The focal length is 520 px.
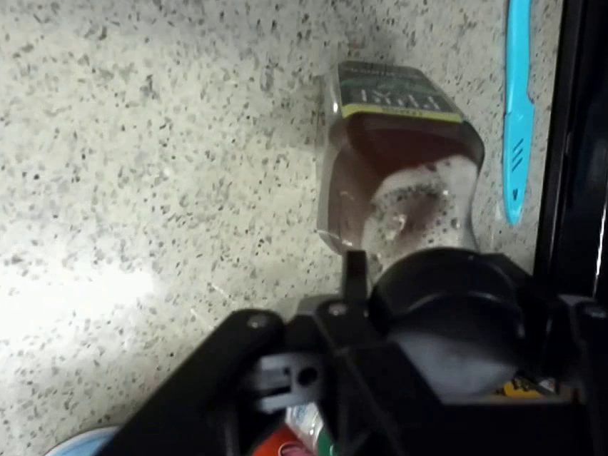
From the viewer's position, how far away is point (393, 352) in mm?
101

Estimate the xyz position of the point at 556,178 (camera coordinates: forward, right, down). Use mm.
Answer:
(444, 220, -44)

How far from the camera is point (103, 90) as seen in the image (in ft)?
0.870

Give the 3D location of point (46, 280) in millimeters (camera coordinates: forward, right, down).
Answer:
(269, -128, 27)

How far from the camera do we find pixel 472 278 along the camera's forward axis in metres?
0.133

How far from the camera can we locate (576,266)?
453mm

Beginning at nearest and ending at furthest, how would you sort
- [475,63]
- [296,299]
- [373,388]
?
[373,388], [296,299], [475,63]

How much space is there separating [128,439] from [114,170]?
0.691ft

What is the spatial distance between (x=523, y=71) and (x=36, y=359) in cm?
37.7

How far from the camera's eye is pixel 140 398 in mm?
306

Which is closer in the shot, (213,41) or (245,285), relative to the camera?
(213,41)

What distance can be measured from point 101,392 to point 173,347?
1.72 inches

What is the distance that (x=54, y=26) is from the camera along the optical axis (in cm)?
25.0

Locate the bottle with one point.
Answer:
(402,156)

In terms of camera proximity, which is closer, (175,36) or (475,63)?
(175,36)

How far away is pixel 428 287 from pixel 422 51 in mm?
269

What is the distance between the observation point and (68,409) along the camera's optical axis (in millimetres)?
287

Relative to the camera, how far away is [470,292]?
12.9cm
